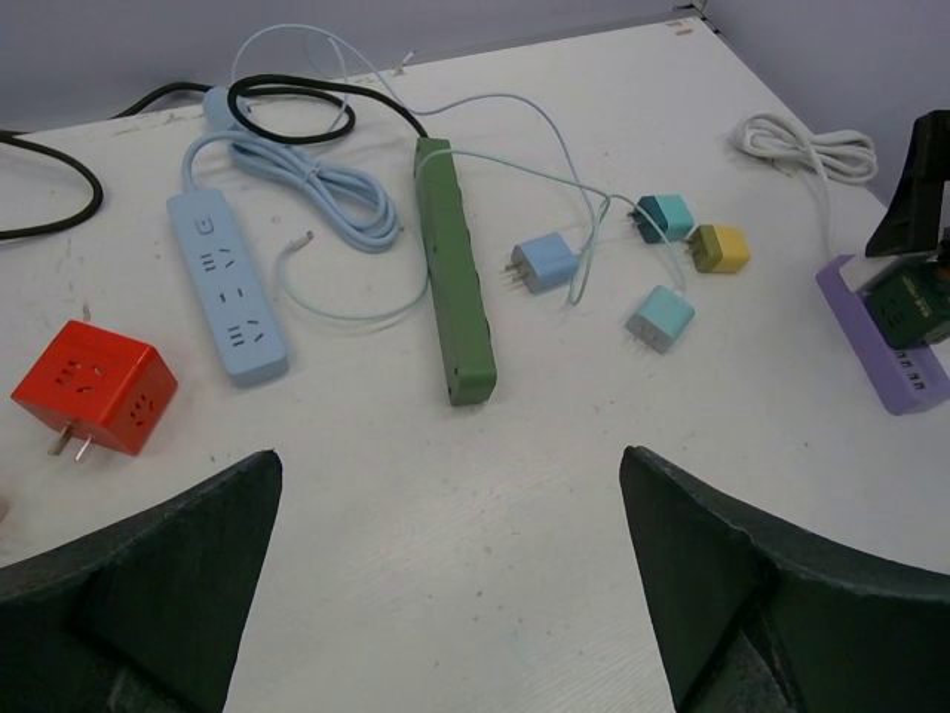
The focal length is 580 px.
To get the light blue plug at (x=661, y=318) centred in the shot as soon as possible, should the camera turn right or left?
right
Splitting the photo down the middle, which half would be wrong to throw away if the light blue plug at (x=661, y=318) is needed, right or left?
right
